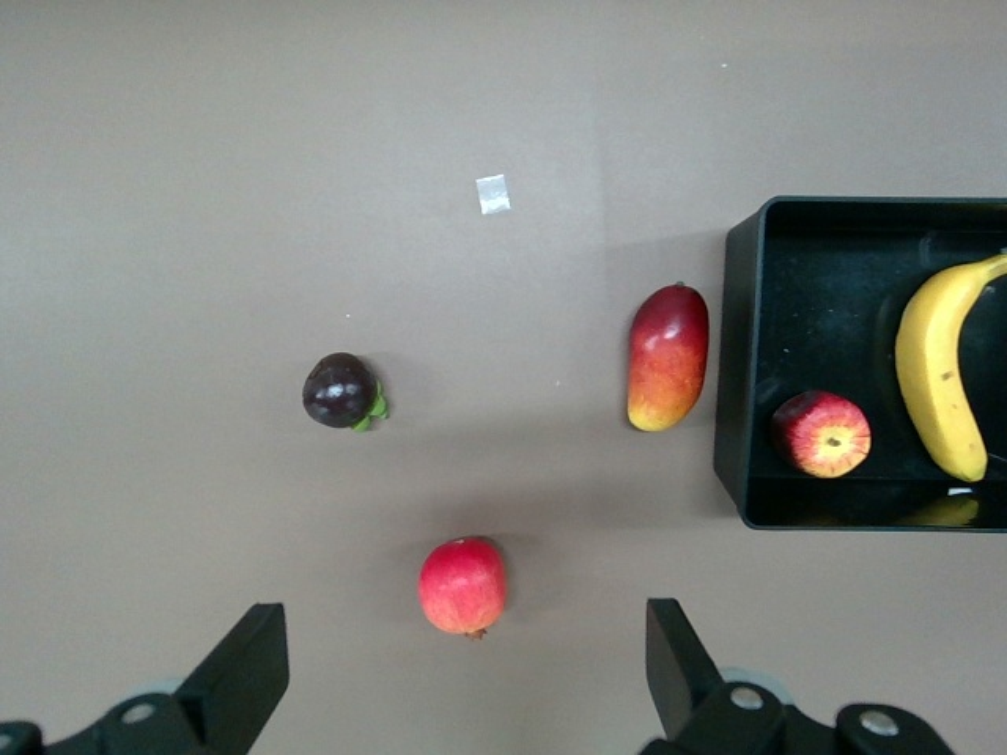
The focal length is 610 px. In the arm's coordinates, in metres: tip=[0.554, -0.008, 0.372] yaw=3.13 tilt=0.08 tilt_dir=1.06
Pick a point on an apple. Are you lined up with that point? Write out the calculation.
Apple: pixel (820, 431)
Going straight down, the gripper lands at: (512, 388)
Offset right in the image ~ 0.239 m
Offset up in the image ~ -0.026 m
Image right, in the arm's axes = (cos(yaw), sin(yaw)) = (cos(3.13), sin(3.13)) = (-1.000, 0.012)
Image up, in the arm's axes = (-sin(yaw), cos(yaw)) = (-0.012, -1.000)
Move = offset right * image right + offset up * image up = 0.239 * (-1.000, 0.012) + (-0.026) * (-0.012, -1.000) = (-0.239, 0.029) m
New position = tip + move = (0.554, -0.008) + (-0.239, 0.029) = (0.315, 0.021) m
Length of the move = sqrt((-0.239)**2 + 0.029**2) = 0.241 m
Lined up (within 0.02 m)? 0.241 >= 0.02, so no
